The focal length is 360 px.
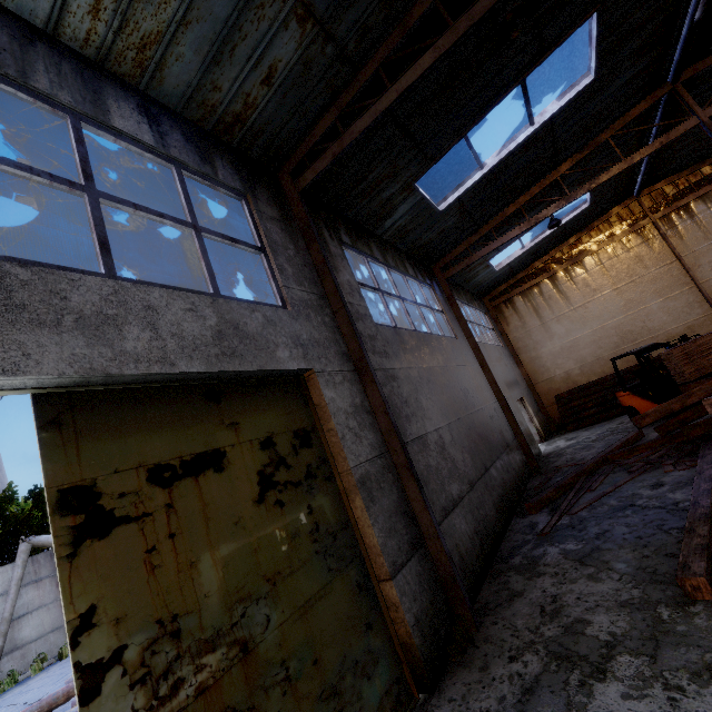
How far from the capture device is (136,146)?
417 cm

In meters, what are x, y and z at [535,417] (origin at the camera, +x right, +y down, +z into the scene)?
(8.25, 2.83, 16.34)

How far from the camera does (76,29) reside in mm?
3883

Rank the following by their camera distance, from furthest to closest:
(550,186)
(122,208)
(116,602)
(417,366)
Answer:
(550,186) → (417,366) → (122,208) → (116,602)

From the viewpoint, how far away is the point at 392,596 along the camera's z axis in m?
4.14

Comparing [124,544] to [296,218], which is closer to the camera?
[124,544]

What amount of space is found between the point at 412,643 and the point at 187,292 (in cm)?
461

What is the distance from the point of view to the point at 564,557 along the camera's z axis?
5.57 meters

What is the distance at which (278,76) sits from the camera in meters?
5.21

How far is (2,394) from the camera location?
7.76ft

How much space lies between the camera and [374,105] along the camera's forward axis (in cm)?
555

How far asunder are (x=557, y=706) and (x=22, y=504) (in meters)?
25.2

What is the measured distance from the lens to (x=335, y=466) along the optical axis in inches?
178

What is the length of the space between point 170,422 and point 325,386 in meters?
2.08

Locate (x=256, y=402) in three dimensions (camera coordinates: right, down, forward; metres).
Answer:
(-1.13, 0.53, 4.05)

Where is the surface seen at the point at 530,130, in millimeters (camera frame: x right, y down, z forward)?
(4398, -5690, 8992)

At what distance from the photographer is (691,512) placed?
16.3ft

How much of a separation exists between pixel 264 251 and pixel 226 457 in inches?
122

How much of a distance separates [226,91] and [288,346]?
3.81 meters

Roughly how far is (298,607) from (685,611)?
3.91 m

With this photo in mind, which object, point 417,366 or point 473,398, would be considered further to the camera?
point 473,398

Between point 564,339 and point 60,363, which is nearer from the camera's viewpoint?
point 60,363

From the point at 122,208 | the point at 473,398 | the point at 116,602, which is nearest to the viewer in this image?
the point at 116,602
